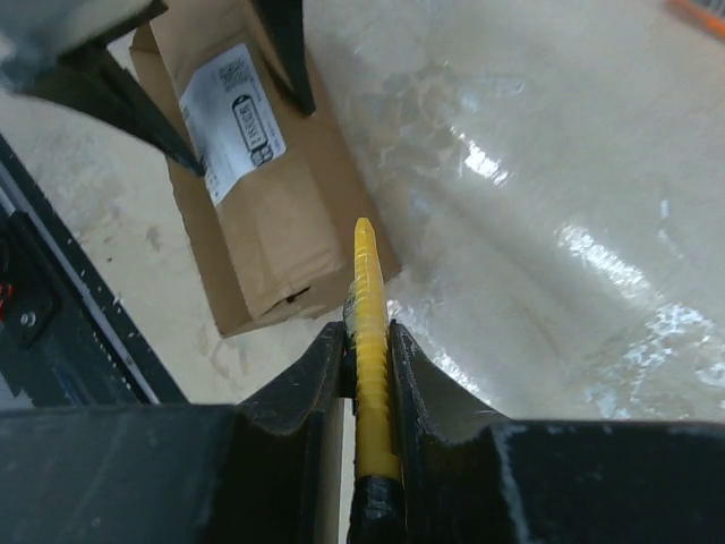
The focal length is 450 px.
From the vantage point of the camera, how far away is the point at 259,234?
0.240 metres

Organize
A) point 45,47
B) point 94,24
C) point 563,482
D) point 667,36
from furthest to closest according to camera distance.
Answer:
point 667,36 → point 94,24 → point 45,47 → point 563,482

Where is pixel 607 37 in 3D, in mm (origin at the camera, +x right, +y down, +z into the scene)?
(133, -135, 247)

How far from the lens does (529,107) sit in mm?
263

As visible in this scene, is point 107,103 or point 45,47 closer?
point 45,47

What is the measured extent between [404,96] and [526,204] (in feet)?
0.357

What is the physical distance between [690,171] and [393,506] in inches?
9.43

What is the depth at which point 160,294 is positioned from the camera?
0.381 meters

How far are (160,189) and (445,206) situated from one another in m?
0.255

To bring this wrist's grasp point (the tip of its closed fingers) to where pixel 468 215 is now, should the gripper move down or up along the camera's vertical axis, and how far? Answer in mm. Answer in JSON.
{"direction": "up", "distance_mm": 57}

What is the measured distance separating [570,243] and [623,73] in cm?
9.7

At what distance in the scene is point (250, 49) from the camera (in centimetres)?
25.2

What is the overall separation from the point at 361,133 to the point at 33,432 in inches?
11.71

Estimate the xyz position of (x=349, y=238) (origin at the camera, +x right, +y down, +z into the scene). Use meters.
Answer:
(-0.012, -0.021, 0.237)

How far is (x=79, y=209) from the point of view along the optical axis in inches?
16.93

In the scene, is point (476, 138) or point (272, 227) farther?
point (476, 138)

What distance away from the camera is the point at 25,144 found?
0.473 metres

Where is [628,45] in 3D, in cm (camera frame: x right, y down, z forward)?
(14.2, -12.9, 24.3)

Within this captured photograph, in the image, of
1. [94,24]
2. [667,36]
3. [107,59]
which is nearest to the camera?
[94,24]

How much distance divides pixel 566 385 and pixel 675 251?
0.300 feet

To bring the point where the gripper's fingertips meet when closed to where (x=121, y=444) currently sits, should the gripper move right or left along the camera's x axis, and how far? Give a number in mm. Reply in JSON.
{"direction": "left", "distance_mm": 17}

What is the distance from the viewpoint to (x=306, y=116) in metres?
0.262

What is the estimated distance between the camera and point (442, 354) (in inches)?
10.99

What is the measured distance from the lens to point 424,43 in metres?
0.292

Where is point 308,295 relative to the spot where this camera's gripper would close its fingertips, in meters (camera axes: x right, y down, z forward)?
(-0.034, -0.009, 0.101)

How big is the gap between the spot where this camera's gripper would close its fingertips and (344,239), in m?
0.093

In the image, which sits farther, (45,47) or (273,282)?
(273,282)
